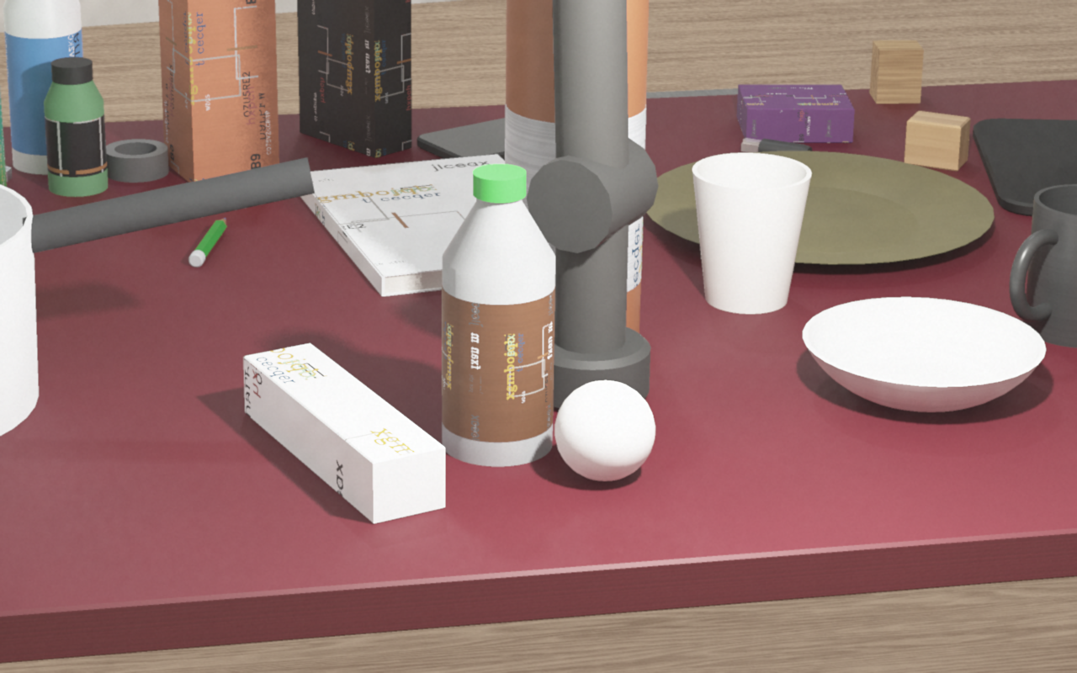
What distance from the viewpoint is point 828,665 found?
284.7 centimetres

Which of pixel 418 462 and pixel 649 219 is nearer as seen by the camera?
pixel 418 462

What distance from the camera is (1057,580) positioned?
9.987ft

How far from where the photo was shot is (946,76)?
4997 millimetres

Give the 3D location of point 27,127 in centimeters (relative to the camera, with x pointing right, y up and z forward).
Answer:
(-38.5, 15.8, 199.7)

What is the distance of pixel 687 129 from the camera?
7.015 feet

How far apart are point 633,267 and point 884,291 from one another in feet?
0.700

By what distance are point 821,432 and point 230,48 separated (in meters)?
0.615

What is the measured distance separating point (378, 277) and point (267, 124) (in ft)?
0.864

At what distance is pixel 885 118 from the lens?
7.131ft

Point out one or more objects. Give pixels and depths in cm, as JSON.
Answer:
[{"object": "bottle", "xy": [75, 130], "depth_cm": 194.2}, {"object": "ball", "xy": [604, 431], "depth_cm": 147.2}]

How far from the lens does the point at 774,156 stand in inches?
69.91

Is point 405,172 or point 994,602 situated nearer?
point 405,172

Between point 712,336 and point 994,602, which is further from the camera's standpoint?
point 994,602

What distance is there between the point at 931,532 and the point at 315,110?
0.806 m

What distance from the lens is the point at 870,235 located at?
1.890m

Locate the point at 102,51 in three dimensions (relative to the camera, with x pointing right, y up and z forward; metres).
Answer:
(-0.837, 0.546, 5.080)

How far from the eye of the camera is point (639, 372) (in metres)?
1.594
